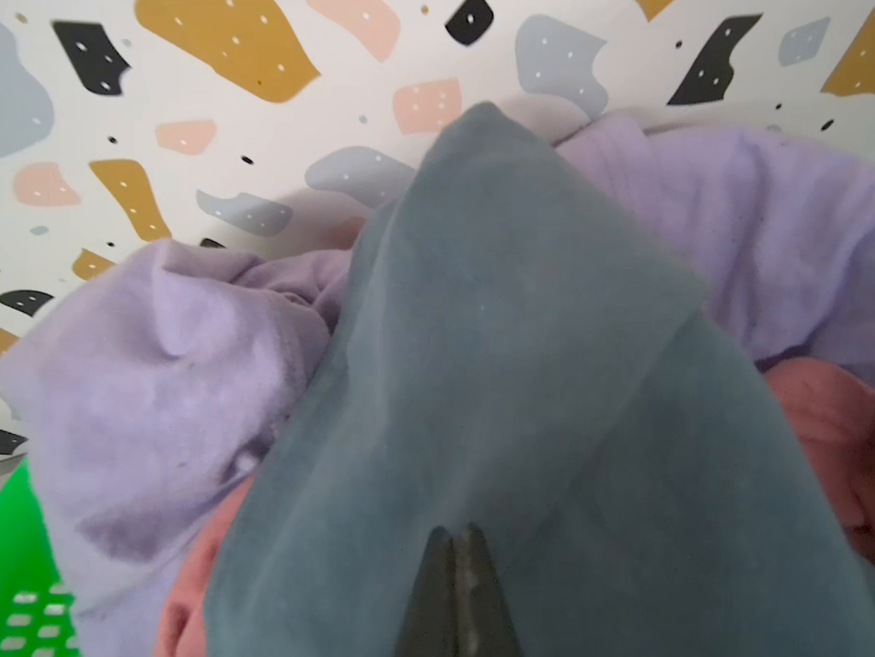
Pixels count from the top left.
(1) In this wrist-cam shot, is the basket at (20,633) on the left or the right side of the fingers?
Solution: Confirmed: left.
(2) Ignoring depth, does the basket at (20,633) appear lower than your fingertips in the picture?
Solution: Yes.
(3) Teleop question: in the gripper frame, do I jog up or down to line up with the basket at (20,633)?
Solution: You'd move down.
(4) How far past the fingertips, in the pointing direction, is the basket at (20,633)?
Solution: Roughly 1.9 inches ahead of the tips.
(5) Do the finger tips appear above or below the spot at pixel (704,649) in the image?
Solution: In the image, the finger tips are above the spot at pixel (704,649).
